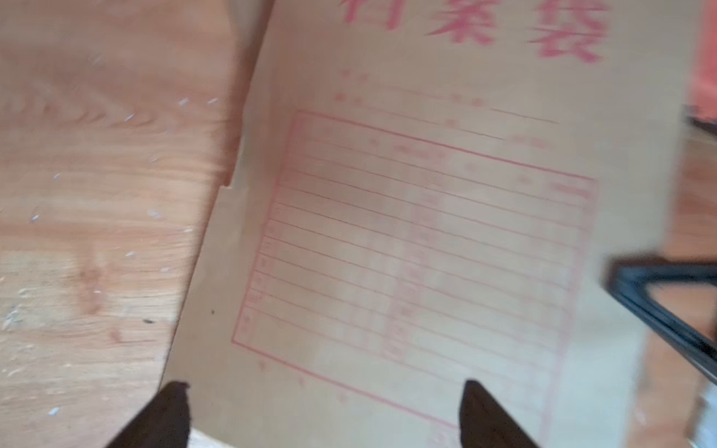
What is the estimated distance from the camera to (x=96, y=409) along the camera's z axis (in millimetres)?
200

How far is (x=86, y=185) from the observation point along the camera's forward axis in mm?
197

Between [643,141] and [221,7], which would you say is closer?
[643,141]

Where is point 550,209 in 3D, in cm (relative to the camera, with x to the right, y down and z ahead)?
(9.3, -0.8, 19.1)

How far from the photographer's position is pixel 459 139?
19.6 centimetres

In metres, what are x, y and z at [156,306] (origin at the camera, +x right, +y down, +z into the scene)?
(-0.122, 0.046, 0.213)

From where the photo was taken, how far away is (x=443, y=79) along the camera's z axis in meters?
0.199

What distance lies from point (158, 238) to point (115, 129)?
67 millimetres

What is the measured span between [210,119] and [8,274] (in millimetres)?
136

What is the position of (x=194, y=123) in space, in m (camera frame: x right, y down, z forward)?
(-0.107, -0.061, 0.224)

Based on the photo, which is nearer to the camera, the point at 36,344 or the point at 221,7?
the point at 36,344

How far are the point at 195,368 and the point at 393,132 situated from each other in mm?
176

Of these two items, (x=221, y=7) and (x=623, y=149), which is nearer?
(x=623, y=149)

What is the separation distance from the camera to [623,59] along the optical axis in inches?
7.42

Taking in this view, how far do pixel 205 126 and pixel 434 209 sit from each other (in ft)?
0.497

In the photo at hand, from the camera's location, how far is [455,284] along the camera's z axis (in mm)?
196

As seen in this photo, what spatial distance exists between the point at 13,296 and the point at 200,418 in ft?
0.397

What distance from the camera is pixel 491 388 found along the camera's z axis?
0.195 m

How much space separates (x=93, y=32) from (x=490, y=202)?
0.811ft

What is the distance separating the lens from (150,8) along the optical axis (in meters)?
0.213

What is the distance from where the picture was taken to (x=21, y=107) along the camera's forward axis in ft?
0.603
